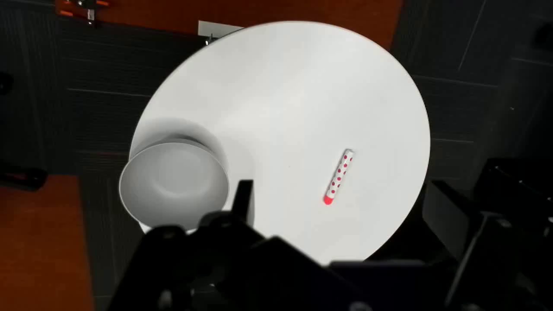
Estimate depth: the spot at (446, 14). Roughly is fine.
132 cm.
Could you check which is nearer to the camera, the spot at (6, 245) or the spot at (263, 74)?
The spot at (263, 74), I think.
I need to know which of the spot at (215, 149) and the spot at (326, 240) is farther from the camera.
The spot at (326, 240) is the farther one.
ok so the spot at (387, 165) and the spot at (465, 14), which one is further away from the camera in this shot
It's the spot at (465, 14).
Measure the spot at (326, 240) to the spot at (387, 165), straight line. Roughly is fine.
It's about 22 cm.
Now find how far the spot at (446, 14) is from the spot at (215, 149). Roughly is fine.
126 cm or so.
